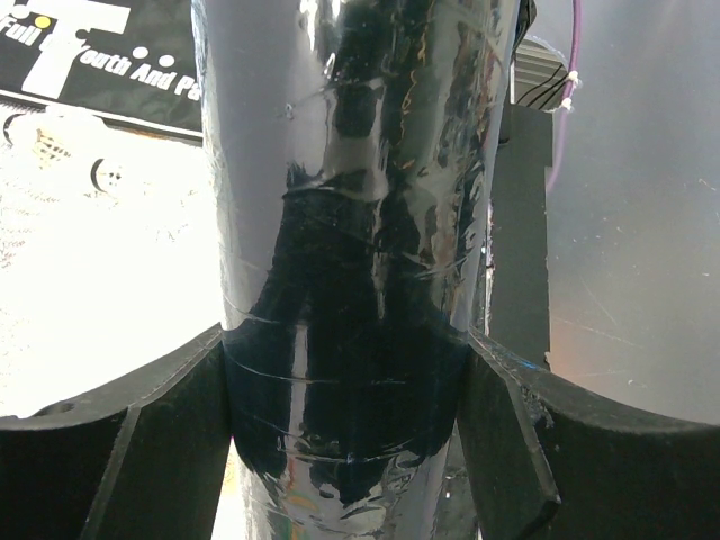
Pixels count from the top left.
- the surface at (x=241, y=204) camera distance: 3.4 inches
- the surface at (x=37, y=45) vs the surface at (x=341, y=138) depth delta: 11.4 inches
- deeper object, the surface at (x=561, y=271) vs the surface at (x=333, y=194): The surface at (x=561, y=271)
